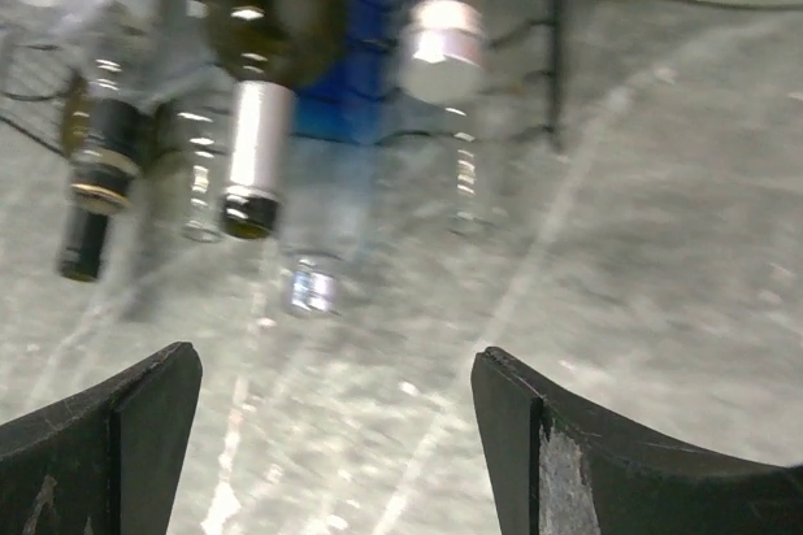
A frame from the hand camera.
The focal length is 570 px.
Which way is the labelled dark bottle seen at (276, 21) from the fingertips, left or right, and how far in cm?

left by 3.3 cm

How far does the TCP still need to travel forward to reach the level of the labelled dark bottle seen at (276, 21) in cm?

roughly 18.6 cm

